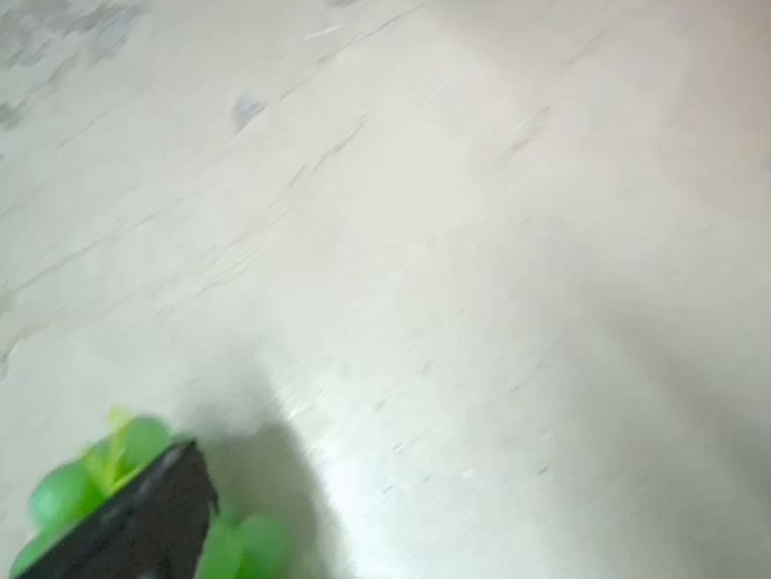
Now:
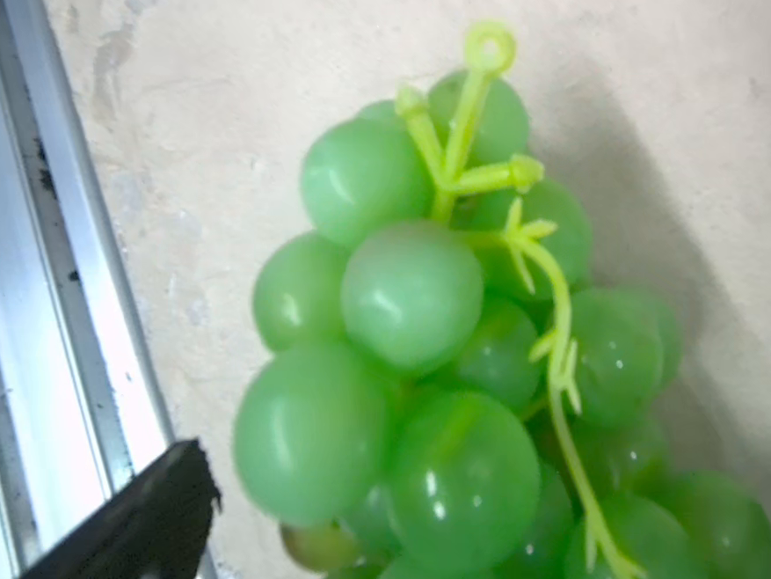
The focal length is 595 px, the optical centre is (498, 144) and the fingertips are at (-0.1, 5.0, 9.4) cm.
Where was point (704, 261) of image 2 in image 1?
[320, 485]
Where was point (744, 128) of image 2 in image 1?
[339, 394]
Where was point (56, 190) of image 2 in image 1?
out of view
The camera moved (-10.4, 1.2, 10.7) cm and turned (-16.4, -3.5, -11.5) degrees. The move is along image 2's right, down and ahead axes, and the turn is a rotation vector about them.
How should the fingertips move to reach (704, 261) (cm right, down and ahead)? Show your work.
Same point in image 1: (320, 485)
Lens distortion: small
With the camera's turn undone = (320, 485) rotated by (16.4, 3.5, 11.5) degrees = (334, 251)
Shift in x = 334 - 704 = -370 px
Pixels from centre = 334 - 498 = -164 px
Depth = (focal length * move right - pixels from centre * move ahead) / shift = (595 * (-10.4) - (-164) * 10.7) / (-370) = (-6188 - (-1754.8)) / (-370) = -4433.2 / (-370) = 12.0 cm
Right of the camera ~ 4.2 cm
Down from the camera ~ 2.2 cm
Offset = (right, down, depth) - fingertips = (4.2, 2.2, 12.0) - (-0.1, 5.0, 9.4) = (4.3, -2.8, 2.6) cm
Between the fingers? no
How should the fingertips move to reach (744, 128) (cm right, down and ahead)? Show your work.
Same point in image 1: (339, 394)
Lens distortion: small
With the camera's turn undone = (339, 394) rotated by (16.4, 3.5, 11.5) degrees = (360, 180)
Shift in x = 360 - 744 = -384 px
Pixels from centre = 360 - 498 = -138 px
Depth = (focal length * move right - pixels from centre * move ahead) / shift = (595 * (-10.4) - (-138) * 10.7) / (-384) = (-6188 - (-1476.6)) / (-384) = -4711.4 / (-384) = 12.3 cm
Right of the camera = (x - centre x) * depth / focal length = (744 - 498) * 12.3 / 595 = 5.1 cm
Down from the camera = (y - centre y) * depth / focal length = (128 - 144) * 12.3 / 595 = -0.3 cm
Offset = (right, down, depth) - fingertips = (5.1, -0.3, 12.3) - (-0.1, 5.0, 9.4) = (5.2, -5.3, 2.9) cm
Between the fingers? no
